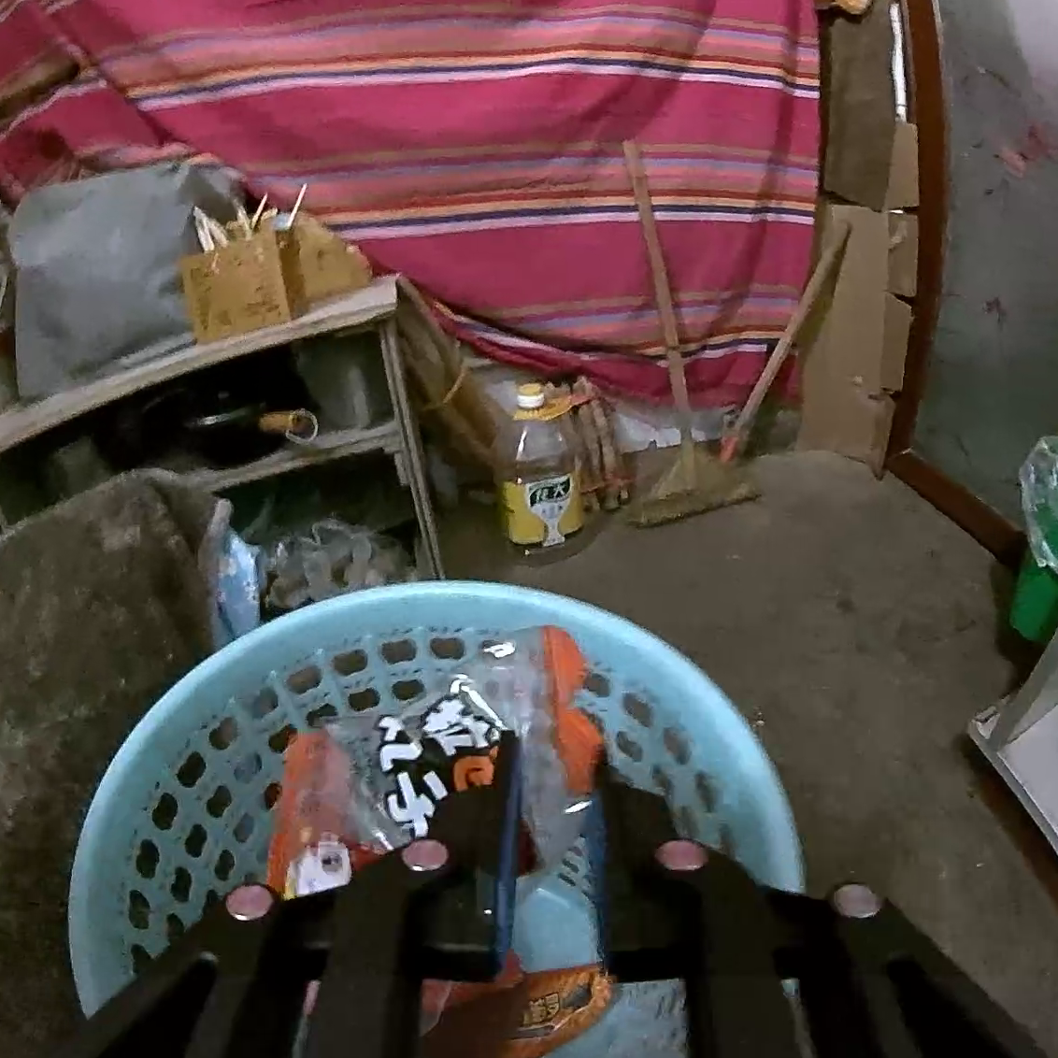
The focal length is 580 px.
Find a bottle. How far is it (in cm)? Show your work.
Pixel: (536, 455)
Edges: (531, 383), (545, 552)
Apparent size = sqrt((545 - 531)**2 + (552 - 383)**2) = 170 px
Actual size ~ 31.7 cm
Distance = focal length * actual size / apparent size = 580 * 31.7 / 170 = 108.2 cm
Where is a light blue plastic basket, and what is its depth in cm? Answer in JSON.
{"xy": [178, 822], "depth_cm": 19.1}
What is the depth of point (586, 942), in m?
0.319
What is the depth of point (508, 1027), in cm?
28.2
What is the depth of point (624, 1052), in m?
0.225
